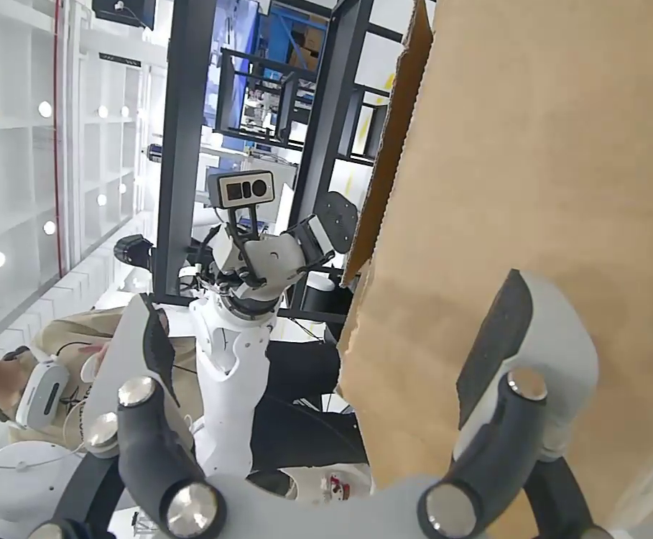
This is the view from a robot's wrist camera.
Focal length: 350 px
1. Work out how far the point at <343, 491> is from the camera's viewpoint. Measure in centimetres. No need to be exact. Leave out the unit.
112
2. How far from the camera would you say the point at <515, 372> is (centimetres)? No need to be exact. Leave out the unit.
8
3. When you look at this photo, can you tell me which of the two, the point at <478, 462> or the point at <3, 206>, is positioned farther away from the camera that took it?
point at <3, 206>
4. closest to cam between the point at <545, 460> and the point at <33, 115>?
point at <545, 460>
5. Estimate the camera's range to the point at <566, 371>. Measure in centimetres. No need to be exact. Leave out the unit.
8
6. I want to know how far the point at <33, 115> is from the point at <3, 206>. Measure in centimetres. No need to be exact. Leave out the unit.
113
